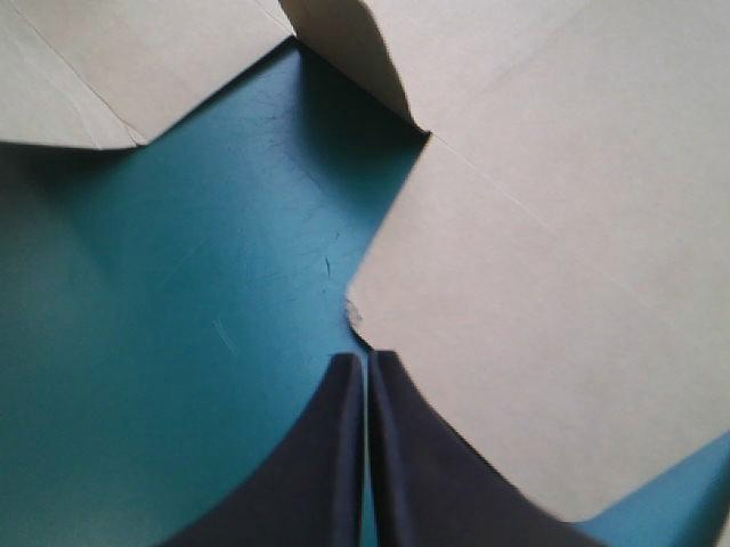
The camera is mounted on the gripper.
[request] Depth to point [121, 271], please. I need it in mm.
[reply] I'd say 242 mm.
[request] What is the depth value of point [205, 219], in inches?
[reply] 9.9 in, roughly.
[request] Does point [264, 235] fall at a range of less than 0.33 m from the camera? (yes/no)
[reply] Yes
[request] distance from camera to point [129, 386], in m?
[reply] It's roughly 0.223 m from the lens.
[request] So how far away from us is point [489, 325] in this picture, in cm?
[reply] About 24.1 cm from the camera.
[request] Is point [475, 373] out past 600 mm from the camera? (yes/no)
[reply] No
